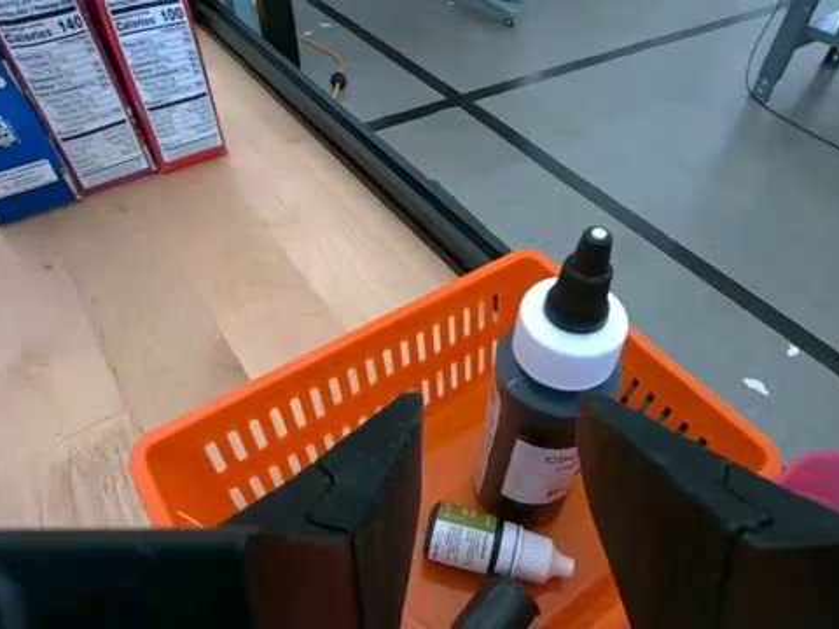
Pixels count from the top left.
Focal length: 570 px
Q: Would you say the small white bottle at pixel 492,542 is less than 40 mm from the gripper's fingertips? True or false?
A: False.
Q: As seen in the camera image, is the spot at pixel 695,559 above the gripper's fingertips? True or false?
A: False.
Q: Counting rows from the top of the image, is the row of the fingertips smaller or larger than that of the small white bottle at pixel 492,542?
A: Smaller.
